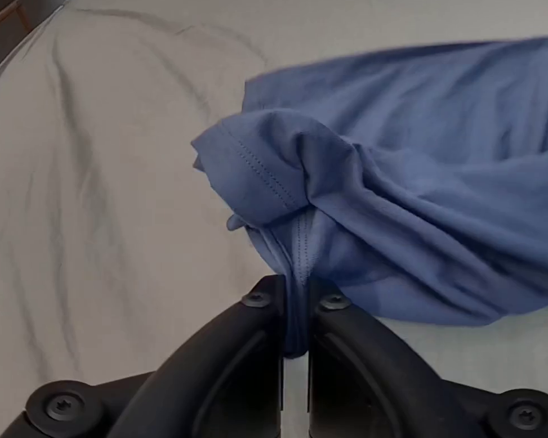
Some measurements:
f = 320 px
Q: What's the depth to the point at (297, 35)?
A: The camera is 32.9 cm from the point at (297, 35).
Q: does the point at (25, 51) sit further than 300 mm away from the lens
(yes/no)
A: Yes.
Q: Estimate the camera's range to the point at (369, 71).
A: Somewhere near 26.2 cm.
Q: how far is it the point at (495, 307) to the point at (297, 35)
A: Looks like 33.7 cm.
